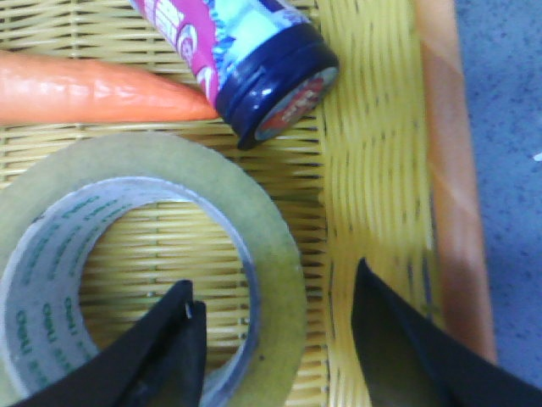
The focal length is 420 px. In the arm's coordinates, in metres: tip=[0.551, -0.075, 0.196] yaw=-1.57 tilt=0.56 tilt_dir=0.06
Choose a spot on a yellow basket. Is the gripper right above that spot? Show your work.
Yellow basket: at (345, 177)
Going straight down, the gripper lands at: (280, 305)
Gap right in the image: about 0.026 m
Gap up in the image: about 0.047 m
Image right, in the arm's axes = (cos(yaw), sin(yaw)) = (cos(-1.57), sin(-1.57)) = (0.001, -1.000)
Image up, in the arm's axes = (-sin(yaw), cos(yaw)) = (1.000, 0.001)
Move = gap right * image right + gap up * image up = 0.026 * (0.001, -1.000) + 0.047 * (1.000, 0.001) = (0.047, -0.026) m
New position = tip + move = (0.551, -0.075) + (0.047, -0.026) = (0.598, -0.101) m
Length of the move = sqrt(0.047^2 + (-0.026)^2) = 0.054 m
Lined up (within 0.02 m)? 0.054 >= 0.02, so no
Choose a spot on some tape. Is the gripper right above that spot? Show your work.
Tape: at (57, 208)
Going straight down, the gripper lands at: (280, 305)
Gap right in the image: about -0.071 m
Gap up in the image: about 0.031 m
Image right, in the arm's axes = (cos(yaw), sin(yaw)) = (cos(-1.57), sin(-1.57)) = (0.001, -1.000)
Image up, in the arm's axes = (-sin(yaw), cos(yaw)) = (1.000, 0.001)
Move = gap right * image right + gap up * image up = -0.071 * (0.001, -1.000) + 0.031 * (1.000, 0.001) = (0.031, 0.071) m
New position = tip + move = (0.551, -0.075) + (0.031, 0.071) = (0.582, -0.004) m
Length of the move = sqrt(0.031^2 + 0.071^2) = 0.077 m
Lined up (within 0.02 m)? 0.077 >= 0.02, so no
